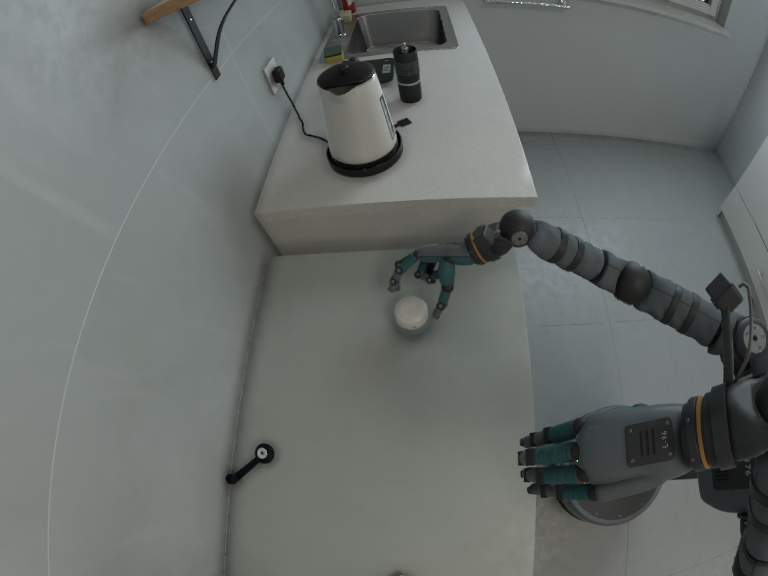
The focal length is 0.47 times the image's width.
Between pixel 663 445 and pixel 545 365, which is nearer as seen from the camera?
pixel 663 445

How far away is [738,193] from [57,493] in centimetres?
275.5

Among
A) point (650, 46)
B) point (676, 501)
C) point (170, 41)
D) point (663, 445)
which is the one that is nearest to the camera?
point (663, 445)

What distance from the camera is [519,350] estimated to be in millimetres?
646

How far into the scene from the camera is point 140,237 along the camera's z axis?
0.430 m

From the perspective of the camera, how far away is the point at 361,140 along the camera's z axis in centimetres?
69.4

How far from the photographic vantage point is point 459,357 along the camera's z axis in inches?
25.96

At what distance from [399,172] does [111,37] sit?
2.032 feet

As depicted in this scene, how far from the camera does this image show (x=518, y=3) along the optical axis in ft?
4.138

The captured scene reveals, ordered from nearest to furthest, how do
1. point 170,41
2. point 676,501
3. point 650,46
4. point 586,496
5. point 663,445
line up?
1. point 663,445
2. point 586,496
3. point 170,41
4. point 676,501
5. point 650,46

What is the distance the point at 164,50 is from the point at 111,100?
0.158m

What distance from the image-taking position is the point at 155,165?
450 millimetres

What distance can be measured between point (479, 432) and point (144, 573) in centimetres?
60.8

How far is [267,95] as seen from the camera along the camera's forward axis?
0.807m

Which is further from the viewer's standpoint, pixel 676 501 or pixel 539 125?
pixel 539 125

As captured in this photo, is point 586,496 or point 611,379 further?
point 611,379

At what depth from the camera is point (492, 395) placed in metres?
0.615

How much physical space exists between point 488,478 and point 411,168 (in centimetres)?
64.4

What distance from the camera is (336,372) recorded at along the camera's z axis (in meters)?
0.683

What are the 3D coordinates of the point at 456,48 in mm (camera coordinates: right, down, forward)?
(250, -825, 1028)

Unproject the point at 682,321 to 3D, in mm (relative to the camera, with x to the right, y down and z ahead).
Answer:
(520, 58, 471)

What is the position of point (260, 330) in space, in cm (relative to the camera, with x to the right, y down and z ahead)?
(-27.1, 9.3, 75.2)

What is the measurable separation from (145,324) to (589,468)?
55.7 cm
